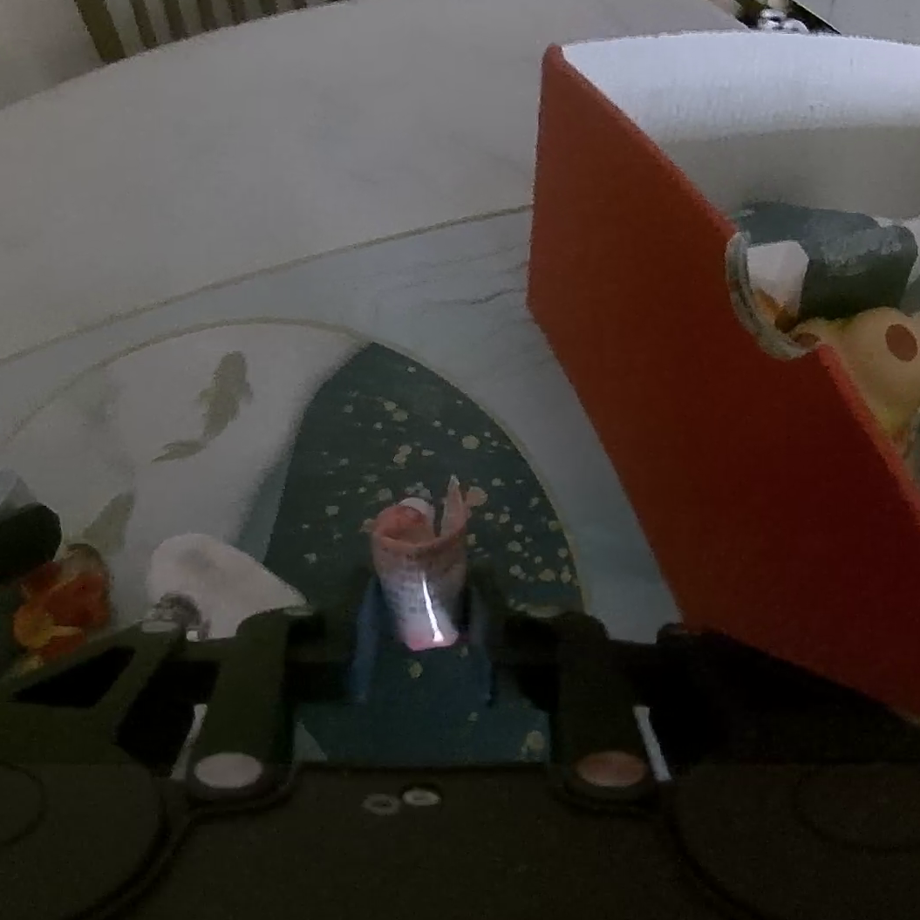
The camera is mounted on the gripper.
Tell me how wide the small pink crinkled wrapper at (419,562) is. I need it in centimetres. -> Approximately 2.0 centimetres.
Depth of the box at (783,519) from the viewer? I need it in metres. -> It's about 0.117 metres away.
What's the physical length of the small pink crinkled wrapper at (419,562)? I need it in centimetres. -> That's around 3.4 centimetres.
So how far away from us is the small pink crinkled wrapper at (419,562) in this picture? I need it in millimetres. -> 132 millimetres from the camera.
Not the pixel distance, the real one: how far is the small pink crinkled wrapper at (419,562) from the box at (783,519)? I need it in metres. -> Somewhere around 0.076 metres.
